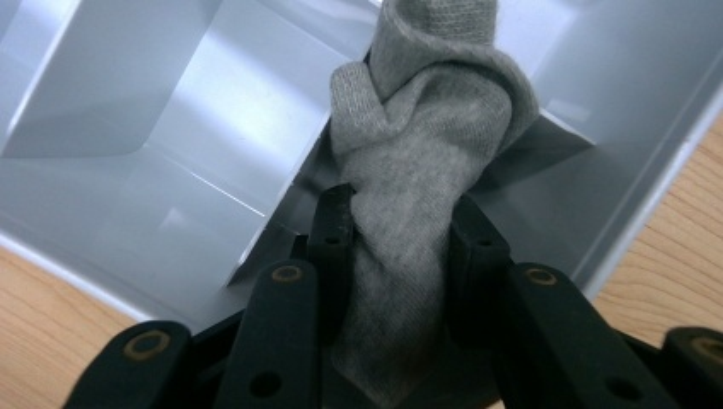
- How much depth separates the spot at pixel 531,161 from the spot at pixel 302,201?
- About 30 mm.
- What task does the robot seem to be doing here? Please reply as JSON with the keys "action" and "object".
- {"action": "gripping and moving", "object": "grey knitted fabric item, likely a sock"}
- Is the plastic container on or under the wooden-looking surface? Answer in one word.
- On
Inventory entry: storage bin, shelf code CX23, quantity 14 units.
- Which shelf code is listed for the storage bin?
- Shelf code CX23
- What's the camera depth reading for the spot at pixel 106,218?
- Around 89 mm.
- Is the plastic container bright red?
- No, the container is light grey.
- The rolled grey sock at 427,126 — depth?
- Somewhere near 85 mm.
